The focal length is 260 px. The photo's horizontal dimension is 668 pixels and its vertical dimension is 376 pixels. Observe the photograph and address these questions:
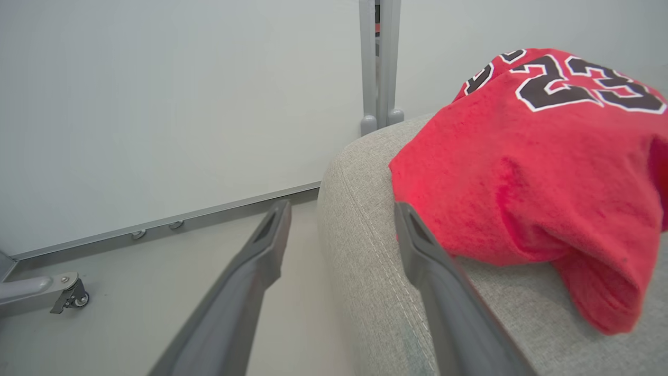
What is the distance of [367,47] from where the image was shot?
515 mm

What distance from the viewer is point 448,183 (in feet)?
0.582

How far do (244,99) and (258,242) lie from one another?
49.5cm

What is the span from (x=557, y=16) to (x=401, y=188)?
2.243ft

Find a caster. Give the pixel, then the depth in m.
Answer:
[74,298], 0.533 m

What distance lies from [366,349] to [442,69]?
584 mm

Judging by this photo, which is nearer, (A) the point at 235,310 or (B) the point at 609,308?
(A) the point at 235,310

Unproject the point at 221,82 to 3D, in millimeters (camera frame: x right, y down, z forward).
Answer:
(-213, -199, 486)

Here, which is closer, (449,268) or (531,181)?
(449,268)

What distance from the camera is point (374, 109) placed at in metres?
0.598

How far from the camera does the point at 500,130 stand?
0.544ft

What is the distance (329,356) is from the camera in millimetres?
442

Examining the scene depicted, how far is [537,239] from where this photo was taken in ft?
0.425

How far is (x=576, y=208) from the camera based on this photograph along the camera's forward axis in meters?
0.118

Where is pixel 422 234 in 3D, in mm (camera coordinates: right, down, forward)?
(30, 16, 87)

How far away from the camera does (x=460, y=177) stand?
0.170m

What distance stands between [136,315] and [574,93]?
2.483ft

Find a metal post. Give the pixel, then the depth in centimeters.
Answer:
(388, 62), 54.3 centimeters

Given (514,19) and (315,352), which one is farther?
(514,19)
